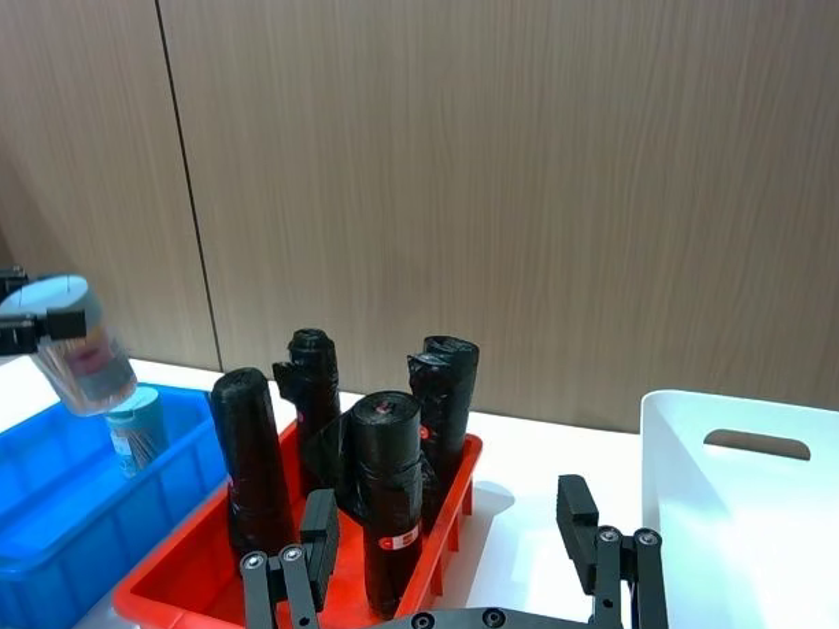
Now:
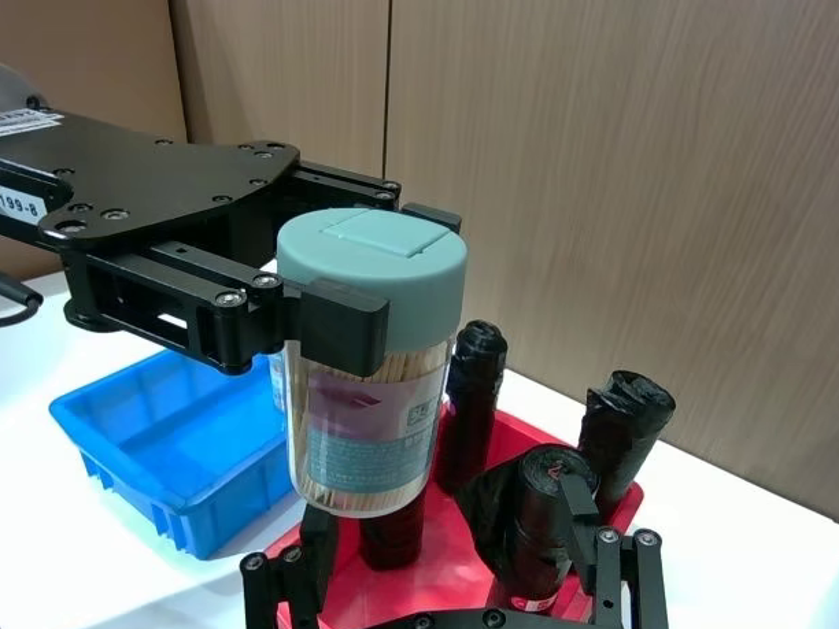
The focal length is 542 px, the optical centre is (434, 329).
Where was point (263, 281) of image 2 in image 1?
moved
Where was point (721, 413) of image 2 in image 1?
[538, 373]
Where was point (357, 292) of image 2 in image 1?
moved
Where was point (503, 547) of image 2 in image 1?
[359, 494]
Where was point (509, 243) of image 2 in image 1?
[328, 275]
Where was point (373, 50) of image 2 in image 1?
[165, 128]
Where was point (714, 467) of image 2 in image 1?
[548, 423]
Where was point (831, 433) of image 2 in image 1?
[617, 362]
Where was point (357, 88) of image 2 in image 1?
[156, 166]
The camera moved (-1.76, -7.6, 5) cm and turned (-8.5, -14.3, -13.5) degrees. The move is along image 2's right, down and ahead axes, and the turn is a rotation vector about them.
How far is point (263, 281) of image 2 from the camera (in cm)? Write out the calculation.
In image 1: it moved, so can't triangulate
Estimated depth ~ 12.3 cm
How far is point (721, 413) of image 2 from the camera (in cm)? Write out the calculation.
In image 1: (538, 373)
Lens distortion: small
Corrected for the turn = (538, 373) rotated by (8.5, 14.3, 13.5) degrees = (682, 335)
Parallax in y = 335 - 413 = -78 px
Pixels from centre = 335 - 329 = 6 px
Depth = (focal length * move down - pixels from centre * move ahead) / parallax = (542 * (-7.6) - 6 * 5) / (-78) = (-4119.2 - 30) / (-78) = -4149.2 / (-78) = 53.2 cm
